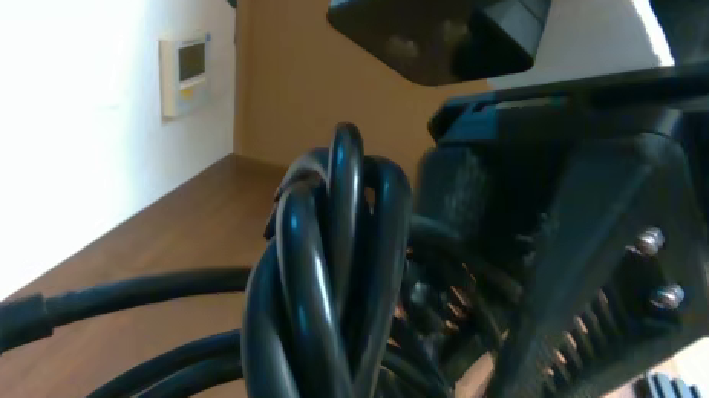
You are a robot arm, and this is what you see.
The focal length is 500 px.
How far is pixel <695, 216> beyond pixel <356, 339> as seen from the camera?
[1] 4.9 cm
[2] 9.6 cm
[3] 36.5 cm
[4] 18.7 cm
[1]
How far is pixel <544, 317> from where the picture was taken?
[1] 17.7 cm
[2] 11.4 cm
[2]
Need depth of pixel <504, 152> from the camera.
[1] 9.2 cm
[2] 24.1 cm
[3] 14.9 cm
[3]
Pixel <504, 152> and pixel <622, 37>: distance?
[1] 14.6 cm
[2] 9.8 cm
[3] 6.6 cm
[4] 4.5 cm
[4]
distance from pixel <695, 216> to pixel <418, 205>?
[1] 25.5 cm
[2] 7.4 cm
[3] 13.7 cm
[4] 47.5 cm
[2]
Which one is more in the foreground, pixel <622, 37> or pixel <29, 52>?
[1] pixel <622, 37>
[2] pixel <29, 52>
[1]
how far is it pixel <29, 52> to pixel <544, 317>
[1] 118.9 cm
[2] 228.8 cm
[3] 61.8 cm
[3]
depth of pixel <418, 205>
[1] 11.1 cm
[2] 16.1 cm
[2]
